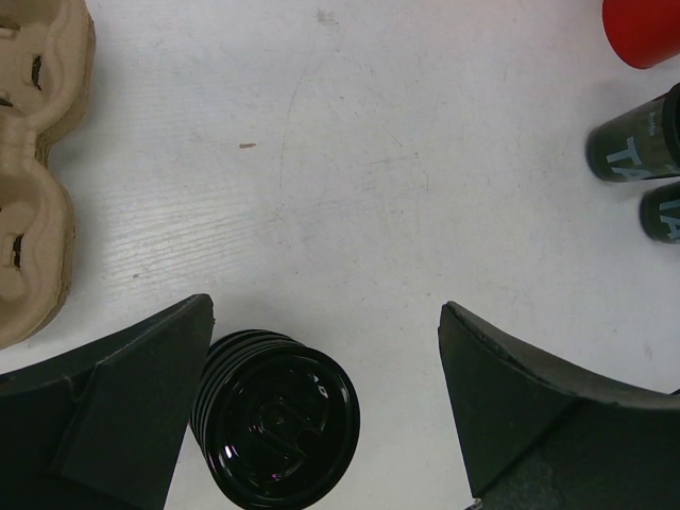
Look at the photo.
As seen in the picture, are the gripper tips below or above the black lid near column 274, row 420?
above
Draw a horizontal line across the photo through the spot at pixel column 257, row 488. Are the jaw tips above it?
yes
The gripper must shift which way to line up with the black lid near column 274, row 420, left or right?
left
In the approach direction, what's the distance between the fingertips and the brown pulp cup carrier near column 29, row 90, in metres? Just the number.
0.149
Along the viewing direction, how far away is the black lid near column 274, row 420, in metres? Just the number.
0.240
